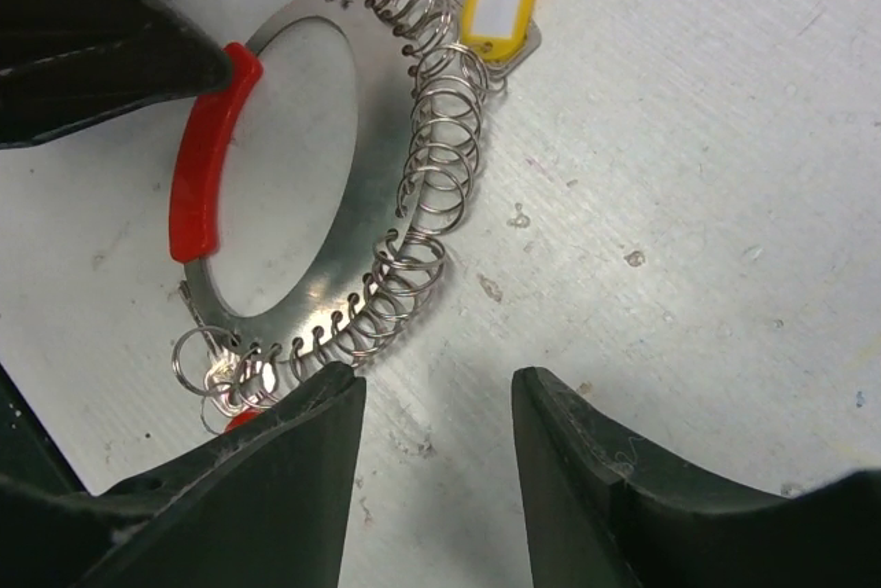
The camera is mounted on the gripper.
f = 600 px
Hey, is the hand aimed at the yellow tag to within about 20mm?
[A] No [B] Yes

[A] No

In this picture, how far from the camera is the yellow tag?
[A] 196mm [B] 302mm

[A] 196mm

